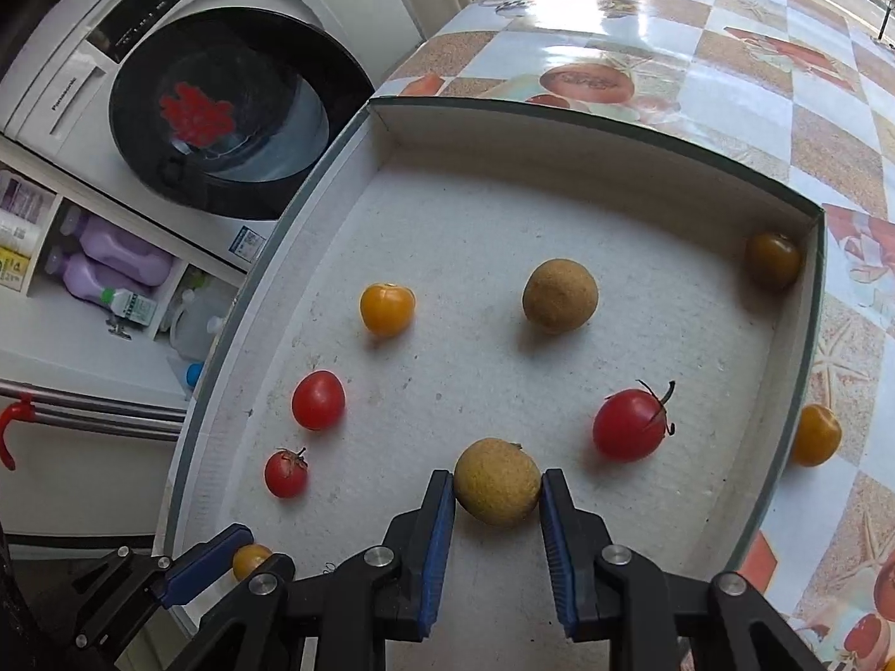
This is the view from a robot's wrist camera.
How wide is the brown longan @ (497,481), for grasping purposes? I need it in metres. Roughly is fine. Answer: 0.03
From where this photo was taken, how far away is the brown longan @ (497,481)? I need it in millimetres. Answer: 109
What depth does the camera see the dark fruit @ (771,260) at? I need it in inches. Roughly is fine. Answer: 4
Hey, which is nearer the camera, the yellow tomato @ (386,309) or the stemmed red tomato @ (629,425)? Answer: stemmed red tomato
